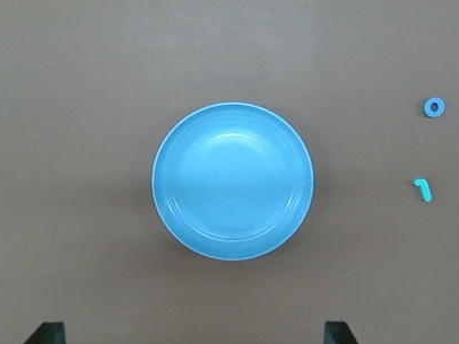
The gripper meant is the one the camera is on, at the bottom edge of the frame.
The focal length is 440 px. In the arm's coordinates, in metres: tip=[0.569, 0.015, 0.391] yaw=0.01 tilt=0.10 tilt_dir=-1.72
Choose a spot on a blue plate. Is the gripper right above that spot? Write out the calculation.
Blue plate: pixel (232, 169)
Where the gripper would land: (220, 158)
Error right in the picture ≈ 0.015 m
Error up in the picture ≈ -0.014 m
Picture right, in the arm's axes = (cos(yaw), sin(yaw)) = (cos(0.01), sin(0.01)) = (1.000, 0.010)
Picture up, in the arm's axes = (-sin(yaw), cos(yaw)) = (-0.010, 1.000)
Move = error right * picture right + error up * picture up = 0.015 * (1.000, 0.010) + (-0.014) * (-0.010, 1.000) = (0.015, -0.014) m
New position = tip + move = (0.569, 0.015) + (0.015, -0.014) = (0.584, 0.001) m
Length of the move = sqrt(0.015^2 + (-0.014)^2) = 0.021 m
Lined up (within 0.02 m)? 0.021 >= 0.02, so no
